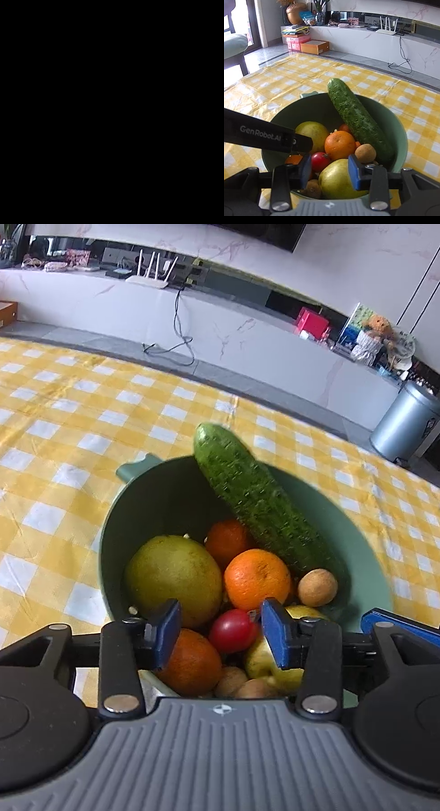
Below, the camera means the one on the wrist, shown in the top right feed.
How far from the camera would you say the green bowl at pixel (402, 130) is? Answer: 21.4 centimetres
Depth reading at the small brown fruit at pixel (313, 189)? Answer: 18.7 centimetres
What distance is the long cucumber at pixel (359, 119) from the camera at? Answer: 23.3 centimetres
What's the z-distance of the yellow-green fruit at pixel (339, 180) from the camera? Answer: 18.1 centimetres
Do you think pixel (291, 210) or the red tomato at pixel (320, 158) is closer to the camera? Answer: pixel (291, 210)
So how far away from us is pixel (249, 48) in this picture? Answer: 244.1 centimetres
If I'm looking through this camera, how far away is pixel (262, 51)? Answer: 237.4 centimetres
